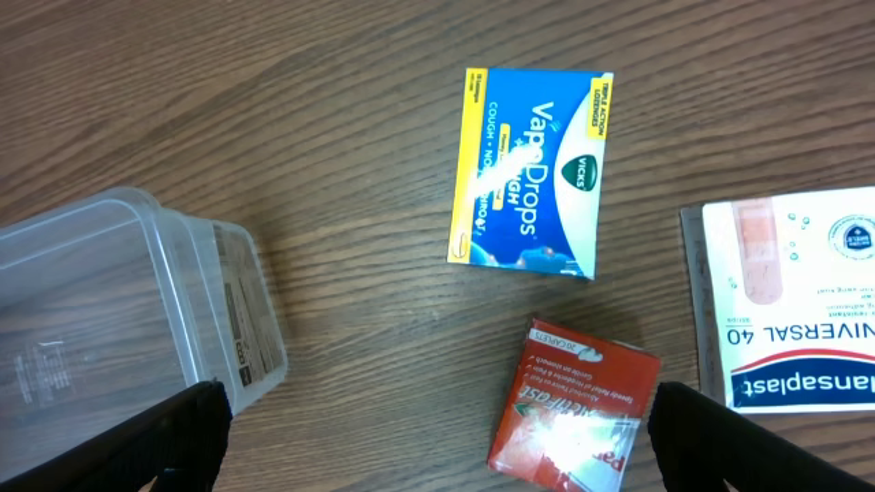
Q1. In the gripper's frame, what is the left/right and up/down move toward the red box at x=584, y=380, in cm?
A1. 7.9 right, 9.2 down

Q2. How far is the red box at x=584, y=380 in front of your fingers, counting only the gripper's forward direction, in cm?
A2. 11.2

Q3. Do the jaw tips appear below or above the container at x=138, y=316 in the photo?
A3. below

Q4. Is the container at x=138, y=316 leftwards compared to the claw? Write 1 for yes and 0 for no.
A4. 1

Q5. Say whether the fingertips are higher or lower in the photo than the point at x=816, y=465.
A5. higher

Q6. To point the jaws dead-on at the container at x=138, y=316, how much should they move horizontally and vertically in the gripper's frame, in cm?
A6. 21.0 left, 10.5 down

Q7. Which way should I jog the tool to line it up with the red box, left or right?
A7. right

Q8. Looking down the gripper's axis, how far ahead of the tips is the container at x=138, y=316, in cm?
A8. 18.9

